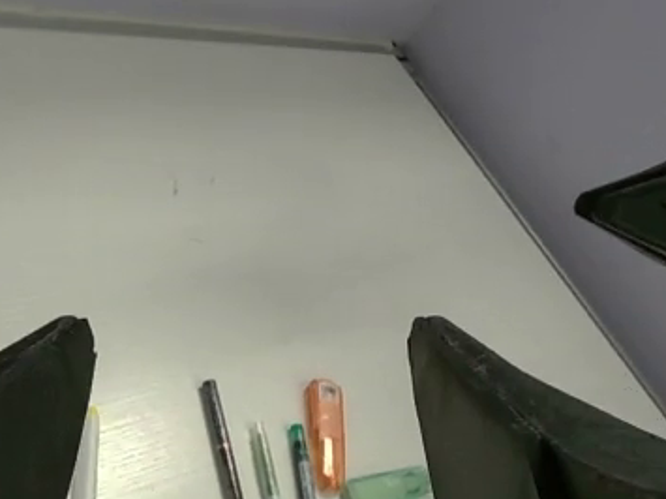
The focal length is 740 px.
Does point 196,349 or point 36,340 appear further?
point 196,349

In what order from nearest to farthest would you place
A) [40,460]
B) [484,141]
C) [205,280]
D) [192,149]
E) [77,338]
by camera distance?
[40,460] → [77,338] → [205,280] → [192,149] → [484,141]

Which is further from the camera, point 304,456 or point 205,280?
point 205,280

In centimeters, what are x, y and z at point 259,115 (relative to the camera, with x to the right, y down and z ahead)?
(-7.6, -13.6, 74.4)

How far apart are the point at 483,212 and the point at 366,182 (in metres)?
0.174

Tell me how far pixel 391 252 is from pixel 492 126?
35.2 centimetres

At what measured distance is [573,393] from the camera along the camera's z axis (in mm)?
755

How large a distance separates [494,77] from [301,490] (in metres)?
0.665

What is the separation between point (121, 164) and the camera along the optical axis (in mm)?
592

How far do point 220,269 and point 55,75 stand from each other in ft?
0.734

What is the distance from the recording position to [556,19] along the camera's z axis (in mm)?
918

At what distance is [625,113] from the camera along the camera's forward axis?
0.875m

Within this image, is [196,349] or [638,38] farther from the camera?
[638,38]

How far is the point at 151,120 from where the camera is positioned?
646 mm

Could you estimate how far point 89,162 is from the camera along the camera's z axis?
0.573 metres

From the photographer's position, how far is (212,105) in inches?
27.97

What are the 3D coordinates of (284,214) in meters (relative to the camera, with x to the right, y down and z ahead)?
(-0.046, -0.032, 0.670)

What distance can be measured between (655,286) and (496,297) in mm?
223

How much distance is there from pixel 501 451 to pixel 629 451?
0.60 inches

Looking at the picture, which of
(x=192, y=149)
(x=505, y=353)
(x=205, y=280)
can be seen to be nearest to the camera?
(x=205, y=280)

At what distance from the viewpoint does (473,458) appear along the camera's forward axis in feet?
0.338

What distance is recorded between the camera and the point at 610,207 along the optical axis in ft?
1.317

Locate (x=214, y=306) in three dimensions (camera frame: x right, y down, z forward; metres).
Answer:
(-0.091, 0.044, 0.557)
